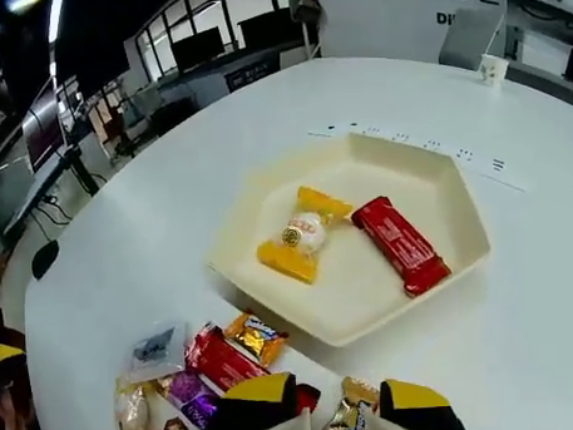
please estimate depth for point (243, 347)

14.8 cm

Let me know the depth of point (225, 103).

65.6 cm

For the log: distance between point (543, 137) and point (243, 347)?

49.2 cm

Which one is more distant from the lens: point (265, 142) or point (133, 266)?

Point (265, 142)

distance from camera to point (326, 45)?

220.8 cm

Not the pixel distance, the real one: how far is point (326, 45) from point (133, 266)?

265.9 cm

